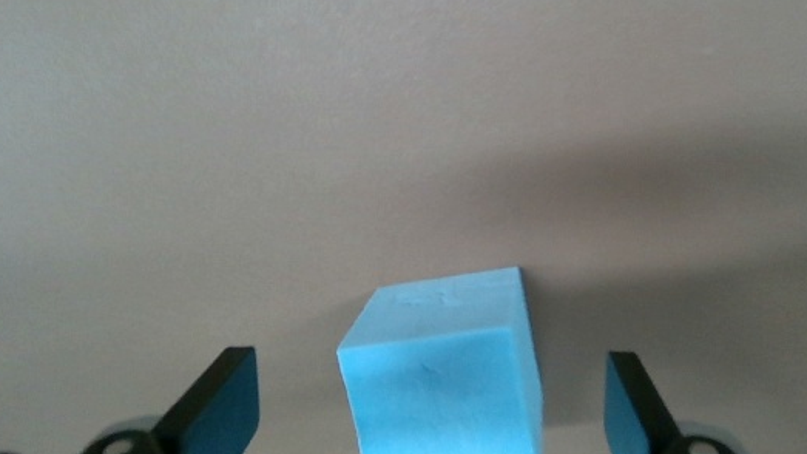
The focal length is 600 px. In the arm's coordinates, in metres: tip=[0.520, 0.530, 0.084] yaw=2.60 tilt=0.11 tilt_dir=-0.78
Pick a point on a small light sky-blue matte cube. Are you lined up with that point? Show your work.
Small light sky-blue matte cube: pixel (435, 355)
Where the gripper would land: (449, 328)
Offset right in the image ≈ -0.003 m
Offset up in the image ≈ -0.007 m
Image right, in the arm's axes = (cos(yaw), sin(yaw)) = (cos(2.60), sin(2.60)) = (-0.857, 0.516)
Image up, in the arm's axes = (-sin(yaw), cos(yaw)) = (-0.516, -0.857)
Move = offset right · image right + offset up · image up = -0.003 · (-0.857, 0.516) + (-0.007) · (-0.516, -0.857) = (0.006, 0.004) m
New position = tip + move = (0.520, 0.530) + (0.006, 0.004) = (0.526, 0.534) m
Length of the move = √(0.006² + 0.004²) = 0.007 m
Lined up (within 0.02 m)? 0.007 < 0.02, so yes
